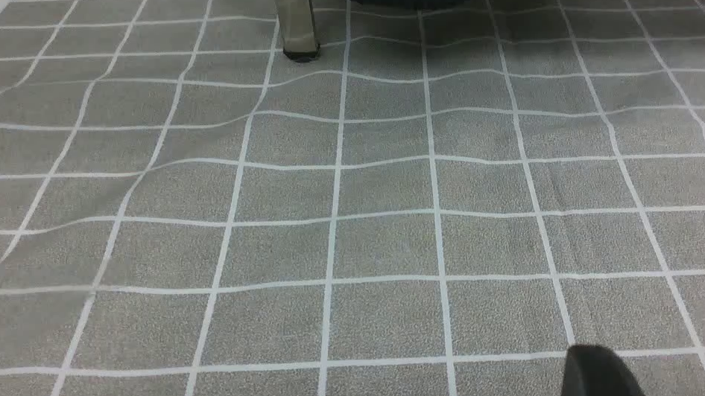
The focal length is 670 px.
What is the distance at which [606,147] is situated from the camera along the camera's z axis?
339 millimetres

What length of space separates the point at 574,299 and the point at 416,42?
215mm

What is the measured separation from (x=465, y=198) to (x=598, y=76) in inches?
5.34

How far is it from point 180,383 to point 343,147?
150mm

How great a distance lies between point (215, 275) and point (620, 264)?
172mm

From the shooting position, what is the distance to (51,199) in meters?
0.33

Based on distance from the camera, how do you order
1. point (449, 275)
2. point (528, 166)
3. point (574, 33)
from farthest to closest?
point (574, 33)
point (528, 166)
point (449, 275)

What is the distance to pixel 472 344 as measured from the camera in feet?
0.83

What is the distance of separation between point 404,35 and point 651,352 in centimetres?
25.8

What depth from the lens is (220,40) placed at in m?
0.44

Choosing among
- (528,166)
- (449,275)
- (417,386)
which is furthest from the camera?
(528,166)

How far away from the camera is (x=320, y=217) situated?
0.31 metres

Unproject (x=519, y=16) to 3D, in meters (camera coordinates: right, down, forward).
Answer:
(0.110, -0.120, 0.444)

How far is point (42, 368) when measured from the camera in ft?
0.85

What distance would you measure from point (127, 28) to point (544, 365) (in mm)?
351

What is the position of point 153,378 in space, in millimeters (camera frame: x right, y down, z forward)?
(-74, 67, 253)

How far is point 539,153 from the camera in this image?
33.7 cm

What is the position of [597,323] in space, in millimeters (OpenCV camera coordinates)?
(96, 49, 258)

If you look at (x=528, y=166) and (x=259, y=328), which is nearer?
(x=259, y=328)

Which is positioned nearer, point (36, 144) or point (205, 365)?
point (205, 365)

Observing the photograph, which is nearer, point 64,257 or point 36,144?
point 64,257

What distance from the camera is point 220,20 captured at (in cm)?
46.2

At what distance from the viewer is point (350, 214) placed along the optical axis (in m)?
0.31
